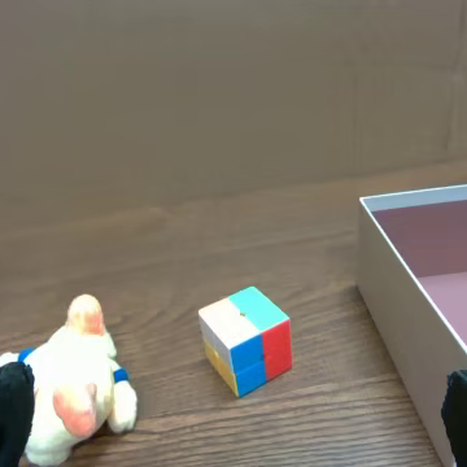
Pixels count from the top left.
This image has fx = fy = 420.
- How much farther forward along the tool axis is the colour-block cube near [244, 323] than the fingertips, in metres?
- Roughly 0.163 metres.
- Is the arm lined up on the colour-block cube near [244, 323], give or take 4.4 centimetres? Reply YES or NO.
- NO
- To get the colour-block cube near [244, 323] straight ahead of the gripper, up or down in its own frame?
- Down.
